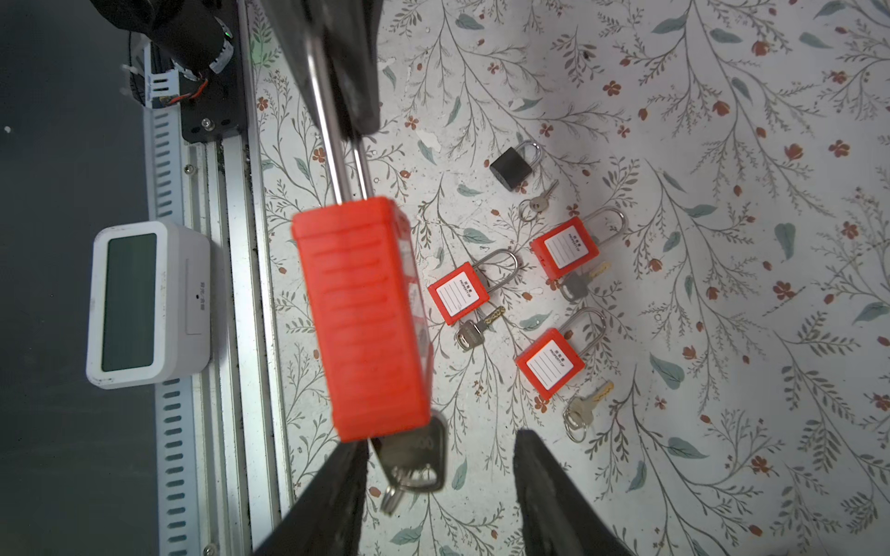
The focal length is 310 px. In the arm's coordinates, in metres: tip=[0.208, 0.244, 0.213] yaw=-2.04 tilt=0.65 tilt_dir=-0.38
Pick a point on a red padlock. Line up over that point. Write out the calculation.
Red padlock: at (548, 362)
Spot straight below the gripper: (438, 446)
Gap right in the image ≈ 0.082 m
Gap up in the image ≈ 0.007 m
Image right, in the arm's axes = (cos(yaw), sin(yaw)) = (cos(-2.04), sin(-2.04)) = (-0.452, -0.892)
Image up, in the arm's axes = (-sin(yaw), cos(yaw)) = (0.892, -0.452)
Move = gap right × image right + gap up × image up = 0.082 × (-0.452, -0.892) + 0.007 × (0.892, -0.452) = (-0.031, -0.076) m
Goal = tip + move = (0.208, 0.244) + (-0.031, -0.076) = (0.177, 0.168) m
Length of the move = √((-0.031)² + (-0.076)²) = 0.082 m
Lined up to begin with (within 0.02 m)? 0.082 ≥ 0.02, so no
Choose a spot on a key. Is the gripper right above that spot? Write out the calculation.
Key: at (467, 337)
Spot straight below the gripper: (438, 446)
Gap right in the image ≈ 0.014 m
Gap up in the image ≈ 0.026 m
Image right, in the arm's axes = (cos(yaw), sin(yaw)) = (cos(-2.04), sin(-2.04)) = (-0.452, -0.892)
Image up, in the arm's axes = (-sin(yaw), cos(yaw)) = (0.892, -0.452)
Move = gap right × image right + gap up × image up = 0.014 × (-0.452, -0.892) + 0.026 × (0.892, -0.452) = (0.017, -0.024) m
Goal = tip + move = (0.208, 0.244) + (0.017, -0.024) = (0.225, 0.220) m
Length of the move = √(0.017² + (-0.024)²) = 0.029 m
Lined up (within 0.02 m)? 0.029 ≥ 0.02, so no
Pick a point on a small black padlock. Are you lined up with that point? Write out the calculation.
Small black padlock: at (511, 168)
Spot straight below the gripper: (438, 446)
Gap right in the image ≈ 0.059 m
Gap up in the image ≈ 0.177 m
Image right, in the arm's axes = (cos(yaw), sin(yaw)) = (cos(-2.04), sin(-2.04)) = (-0.452, -0.892)
Image up, in the arm's axes = (-sin(yaw), cos(yaw)) = (0.892, -0.452)
Move = gap right × image right + gap up × image up = 0.059 × (-0.452, -0.892) + 0.177 × (0.892, -0.452) = (0.131, -0.133) m
Goal = tip + move = (0.208, 0.244) + (0.131, -0.133) = (0.339, 0.111) m
Length of the move = √(0.131² + (-0.133)²) = 0.187 m
Lined up (within 0.02 m)? 0.187 ≥ 0.02, so no
